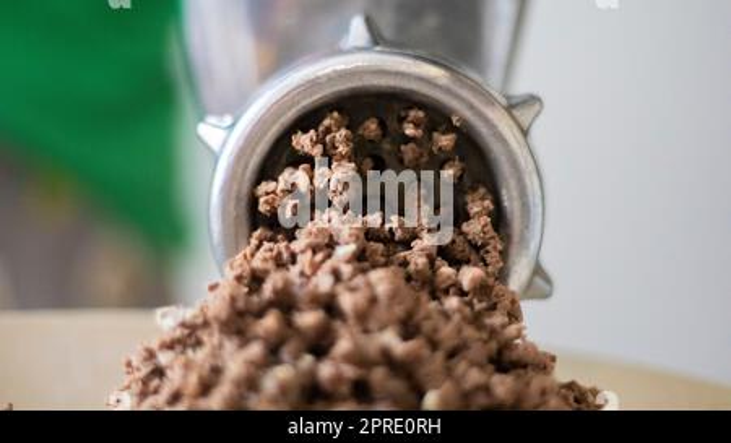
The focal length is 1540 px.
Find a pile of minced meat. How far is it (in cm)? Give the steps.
Position in the image: (354, 307)
Edge pixels: (125, 365), (506, 288)
Size in the image = sqrt((506 - 125)^2 + (365 - 288)^2) = 389 px
Real size: about 7.3 cm
Depth = focal length * real size / size in the image = 1540 * 7.3 / 389 = 28.9 cm
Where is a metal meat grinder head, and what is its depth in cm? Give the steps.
Position in the image: (380, 88)
Edge pixels: (208, 117), (533, 159)
Size in the image = sqrt((533 - 208)^2 + (159 - 117)^2) = 328 px
Real size: about 7.6 cm
Depth = focal length * real size / size in the image = 1540 * 7.6 / 328 = 35.7 cm
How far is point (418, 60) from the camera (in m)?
0.350
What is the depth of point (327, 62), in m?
0.353
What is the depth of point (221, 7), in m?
0.442
